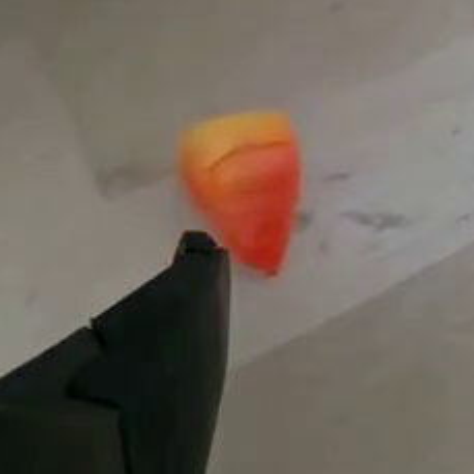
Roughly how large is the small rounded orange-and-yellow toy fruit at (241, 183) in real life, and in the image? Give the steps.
Real size ~ 3.0 cm
Edge pixels: (241, 114), (241, 259)
Size in pixels = 259 - 114 = 145 px
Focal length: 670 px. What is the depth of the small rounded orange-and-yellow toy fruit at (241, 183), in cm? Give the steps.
Distance from the camera = focal length * real size / size in pixels = 670 * 3.0 / 145 = 13.9 cm
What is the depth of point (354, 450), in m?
0.147
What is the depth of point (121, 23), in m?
0.165
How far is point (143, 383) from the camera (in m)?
0.065
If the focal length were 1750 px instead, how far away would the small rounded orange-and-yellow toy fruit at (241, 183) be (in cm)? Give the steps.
Distance from the camera = focal length * real size / size in pixels = 1750 * 3.0 / 145 = 36.2 cm
